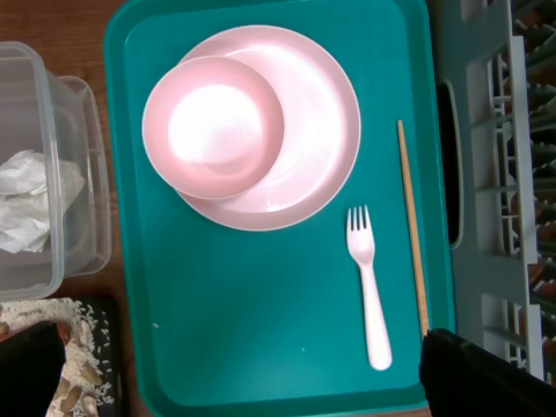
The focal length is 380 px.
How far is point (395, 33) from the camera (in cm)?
35.7
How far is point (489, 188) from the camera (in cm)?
29.6
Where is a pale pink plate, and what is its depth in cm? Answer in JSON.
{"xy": [317, 127], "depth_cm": 35.6}
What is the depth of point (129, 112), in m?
0.364
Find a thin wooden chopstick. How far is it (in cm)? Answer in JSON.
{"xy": [412, 220], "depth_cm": 35.6}
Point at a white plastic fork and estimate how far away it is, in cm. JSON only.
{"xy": [370, 289], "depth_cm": 35.3}
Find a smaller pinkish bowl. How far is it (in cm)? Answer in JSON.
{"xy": [213, 125], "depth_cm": 35.8}
